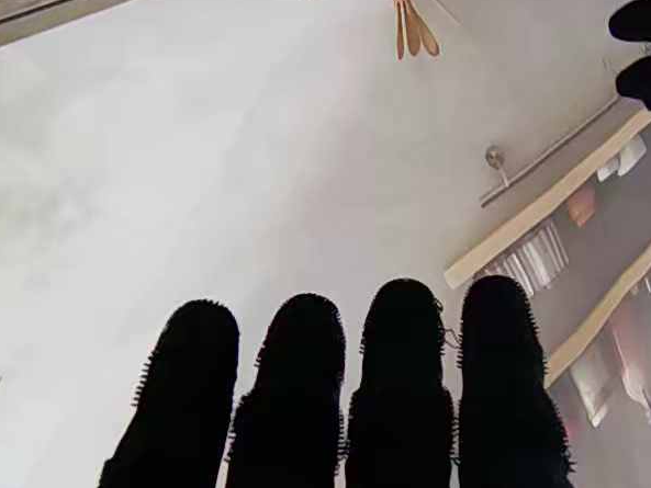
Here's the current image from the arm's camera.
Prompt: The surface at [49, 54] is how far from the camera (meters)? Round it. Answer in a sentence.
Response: The range from the camera to the surface at [49, 54] is 0.59 m.

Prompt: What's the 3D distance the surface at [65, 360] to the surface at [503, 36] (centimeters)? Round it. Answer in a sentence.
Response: A straight line from the surface at [65, 360] to the surface at [503, 36] would be 69 cm long.

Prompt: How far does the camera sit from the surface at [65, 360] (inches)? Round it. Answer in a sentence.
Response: The surface at [65, 360] sits 23 in from the camera.

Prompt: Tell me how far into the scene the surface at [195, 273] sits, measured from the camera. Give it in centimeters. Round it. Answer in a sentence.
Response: The z-distance from the camera to the surface at [195, 273] is 64 cm.

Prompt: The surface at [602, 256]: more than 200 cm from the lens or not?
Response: no

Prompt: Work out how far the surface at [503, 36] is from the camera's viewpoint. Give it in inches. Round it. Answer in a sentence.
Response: From the lens, the surface at [503, 36] is about 33 in away.

